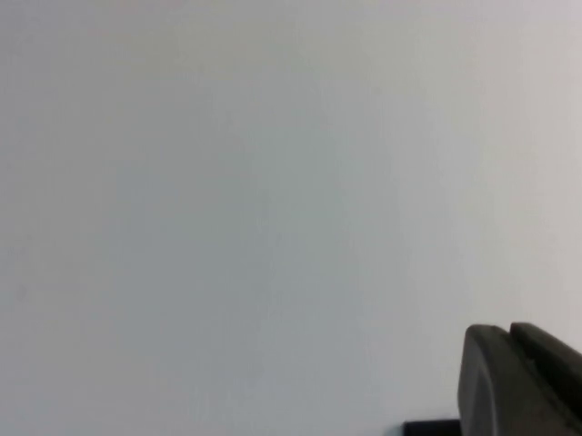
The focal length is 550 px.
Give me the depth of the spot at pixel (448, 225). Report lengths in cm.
54.0 cm
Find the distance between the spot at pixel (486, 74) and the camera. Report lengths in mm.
535 mm
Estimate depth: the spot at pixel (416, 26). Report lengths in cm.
52.9 cm
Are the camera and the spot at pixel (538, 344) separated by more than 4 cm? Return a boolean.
true
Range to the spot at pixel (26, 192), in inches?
20.2 in
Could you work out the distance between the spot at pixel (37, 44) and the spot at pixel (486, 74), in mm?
420 mm
